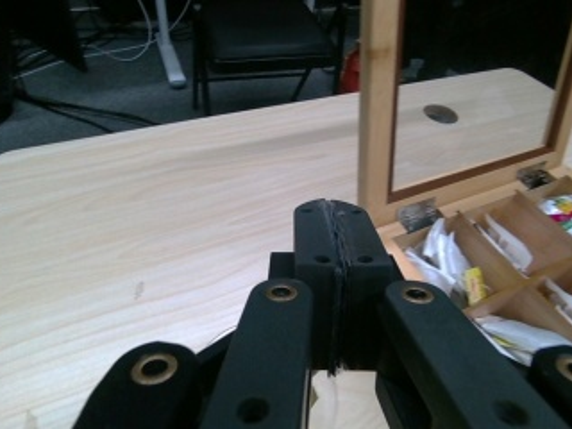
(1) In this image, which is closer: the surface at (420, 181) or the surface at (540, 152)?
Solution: the surface at (420, 181)
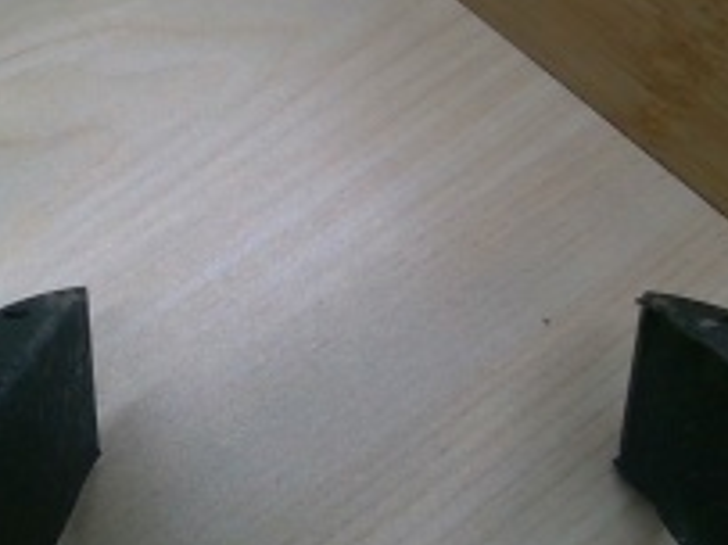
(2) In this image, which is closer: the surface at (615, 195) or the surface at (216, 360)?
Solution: the surface at (216, 360)
